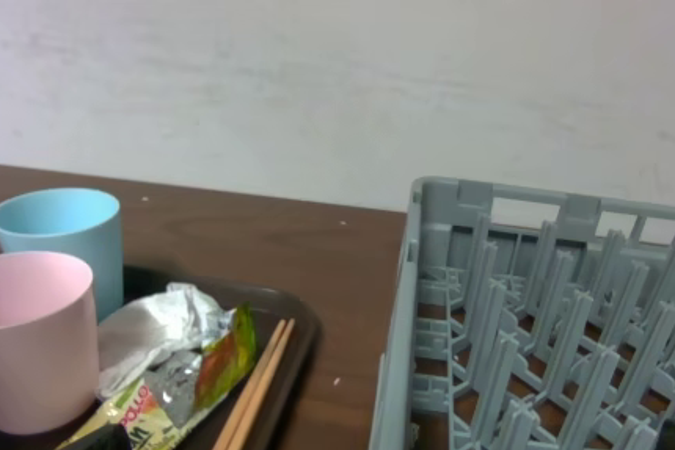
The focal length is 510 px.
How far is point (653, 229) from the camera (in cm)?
49.7
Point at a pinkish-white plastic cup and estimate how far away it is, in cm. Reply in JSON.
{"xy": [3, 311], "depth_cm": 29.0}
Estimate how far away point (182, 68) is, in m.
0.55
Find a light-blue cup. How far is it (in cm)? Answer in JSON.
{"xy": [63, 220], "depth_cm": 35.9}
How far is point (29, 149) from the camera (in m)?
0.60
